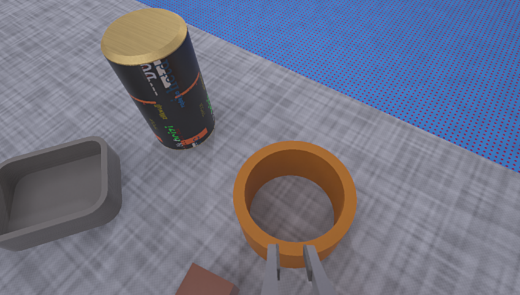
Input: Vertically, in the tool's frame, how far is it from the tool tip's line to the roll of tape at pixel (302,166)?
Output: 0.006 meters up.
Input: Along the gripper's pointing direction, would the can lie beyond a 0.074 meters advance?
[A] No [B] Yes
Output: [B] Yes
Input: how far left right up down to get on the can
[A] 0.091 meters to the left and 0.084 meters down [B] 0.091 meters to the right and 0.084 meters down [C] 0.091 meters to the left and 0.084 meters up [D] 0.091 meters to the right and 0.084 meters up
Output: [C] 0.091 meters to the left and 0.084 meters up
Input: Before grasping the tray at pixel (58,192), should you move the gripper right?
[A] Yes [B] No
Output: [B] No
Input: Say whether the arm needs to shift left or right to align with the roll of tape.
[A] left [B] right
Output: [B] right
